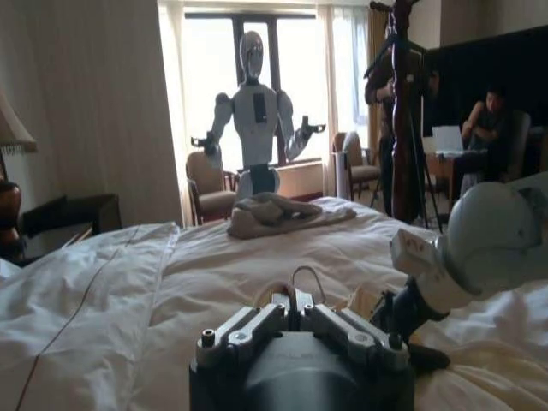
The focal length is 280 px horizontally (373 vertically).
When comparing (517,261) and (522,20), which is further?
(522,20)

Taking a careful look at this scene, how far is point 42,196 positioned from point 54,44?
3.735 ft

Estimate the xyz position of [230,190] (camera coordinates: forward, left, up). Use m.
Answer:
(3.592, 0.605, 0.175)

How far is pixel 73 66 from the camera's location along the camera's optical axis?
108.54 inches

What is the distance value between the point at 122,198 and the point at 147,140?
543 millimetres

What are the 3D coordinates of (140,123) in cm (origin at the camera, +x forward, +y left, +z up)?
(304.3, 150.3, 69.8)

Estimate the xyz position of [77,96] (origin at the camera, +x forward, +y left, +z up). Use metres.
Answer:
(2.795, 2.026, 0.851)

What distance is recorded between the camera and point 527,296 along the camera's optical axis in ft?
2.127

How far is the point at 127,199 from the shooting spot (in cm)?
302.0

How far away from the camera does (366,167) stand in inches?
162.86

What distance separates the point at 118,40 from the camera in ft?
9.521

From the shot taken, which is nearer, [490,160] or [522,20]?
[490,160]

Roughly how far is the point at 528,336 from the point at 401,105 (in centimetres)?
119.3

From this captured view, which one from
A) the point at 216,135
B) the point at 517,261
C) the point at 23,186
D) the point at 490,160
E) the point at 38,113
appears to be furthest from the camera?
the point at 490,160

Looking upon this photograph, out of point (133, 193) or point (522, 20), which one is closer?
point (133, 193)

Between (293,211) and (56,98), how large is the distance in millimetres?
2712

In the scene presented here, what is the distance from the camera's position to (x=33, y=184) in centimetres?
231.9

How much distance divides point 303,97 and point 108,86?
9.766ft

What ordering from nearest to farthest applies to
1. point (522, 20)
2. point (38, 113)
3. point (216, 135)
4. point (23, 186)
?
point (216, 135)
point (23, 186)
point (38, 113)
point (522, 20)

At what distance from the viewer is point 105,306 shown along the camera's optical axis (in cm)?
72.4

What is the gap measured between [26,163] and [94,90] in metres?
0.890

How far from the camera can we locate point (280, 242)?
118.1cm

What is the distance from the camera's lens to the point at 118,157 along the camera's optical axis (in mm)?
2975
